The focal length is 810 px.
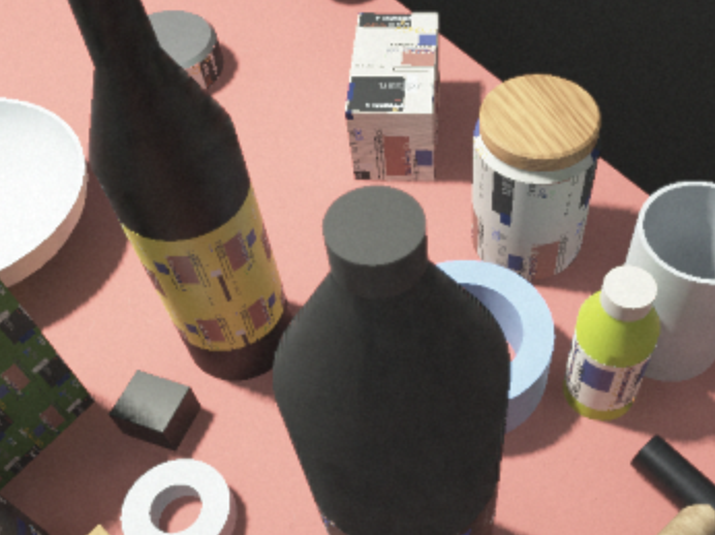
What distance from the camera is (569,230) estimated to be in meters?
0.560

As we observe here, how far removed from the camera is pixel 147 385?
54.5 centimetres

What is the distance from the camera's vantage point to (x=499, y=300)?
545 mm

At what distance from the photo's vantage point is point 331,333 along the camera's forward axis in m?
0.258

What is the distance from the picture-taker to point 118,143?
1.373 ft

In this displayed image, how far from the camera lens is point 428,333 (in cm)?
25.4

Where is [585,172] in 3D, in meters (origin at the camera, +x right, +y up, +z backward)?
(0.149, 0.061, -0.522)

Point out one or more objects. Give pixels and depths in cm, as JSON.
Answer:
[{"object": "block", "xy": [156, 410], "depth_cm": 53.3}, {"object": "bottle", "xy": [397, 414], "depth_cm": 26.1}, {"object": "jar", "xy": [534, 174], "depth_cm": 51.6}]

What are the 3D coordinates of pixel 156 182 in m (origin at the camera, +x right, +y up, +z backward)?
(-0.097, 0.040, -0.425)

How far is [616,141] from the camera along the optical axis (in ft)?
3.472

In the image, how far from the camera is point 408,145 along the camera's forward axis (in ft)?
2.113
